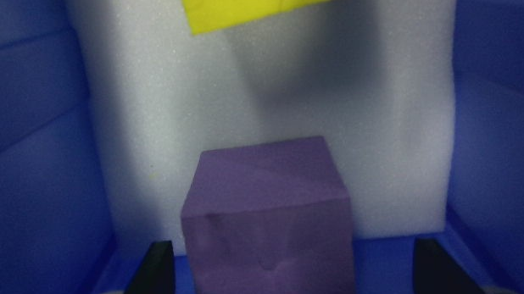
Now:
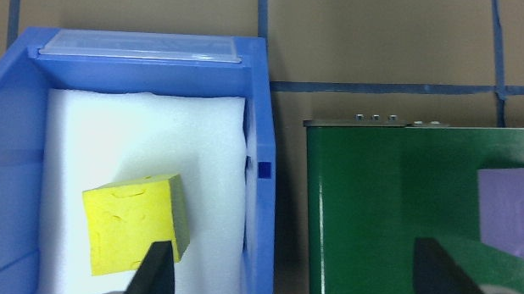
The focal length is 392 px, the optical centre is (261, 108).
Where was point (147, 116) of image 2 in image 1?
out of view
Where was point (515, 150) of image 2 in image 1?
out of view
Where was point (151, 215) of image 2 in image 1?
out of view
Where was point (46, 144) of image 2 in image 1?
out of view
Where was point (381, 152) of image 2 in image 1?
out of view
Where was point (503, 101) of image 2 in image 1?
out of view
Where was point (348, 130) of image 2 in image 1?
out of view
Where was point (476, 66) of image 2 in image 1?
out of view
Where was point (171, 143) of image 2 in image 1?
out of view
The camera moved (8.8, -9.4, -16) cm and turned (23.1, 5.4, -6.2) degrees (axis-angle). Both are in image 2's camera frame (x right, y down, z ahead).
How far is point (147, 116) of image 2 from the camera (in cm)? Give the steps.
Match in image 1: out of view, so can't triangulate
Depth ~ 34.4 cm
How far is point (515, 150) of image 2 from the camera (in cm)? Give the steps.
Match in image 1: out of view, so can't triangulate
Depth ~ 32.3 cm
